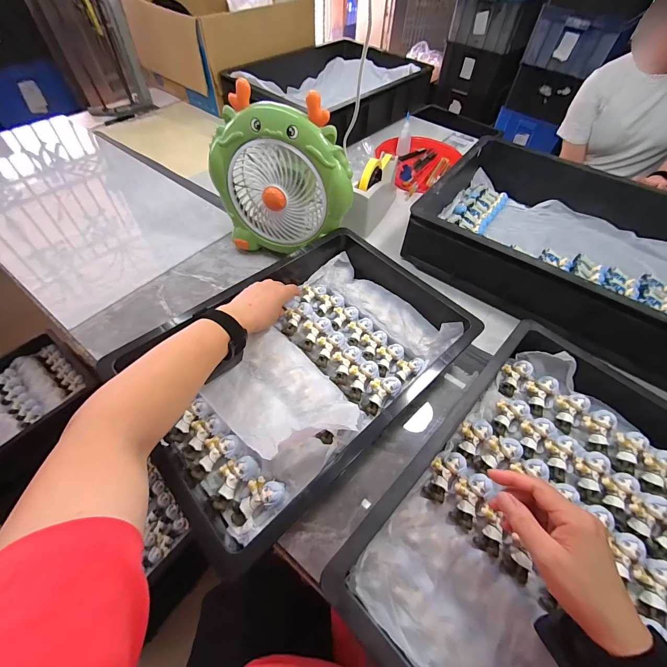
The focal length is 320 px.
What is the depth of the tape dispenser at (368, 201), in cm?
73.8
